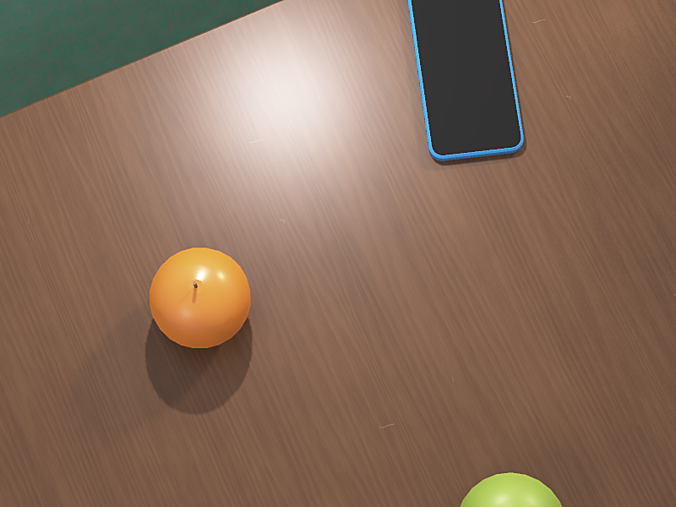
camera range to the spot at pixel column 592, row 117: 1173 millimeters.
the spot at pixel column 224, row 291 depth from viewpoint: 1077 millimeters.
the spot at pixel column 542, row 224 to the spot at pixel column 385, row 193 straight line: 116 millimeters.
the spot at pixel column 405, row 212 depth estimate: 1155 millimeters.
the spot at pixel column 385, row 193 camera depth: 1158 millimeters.
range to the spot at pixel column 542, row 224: 1151 millimeters.
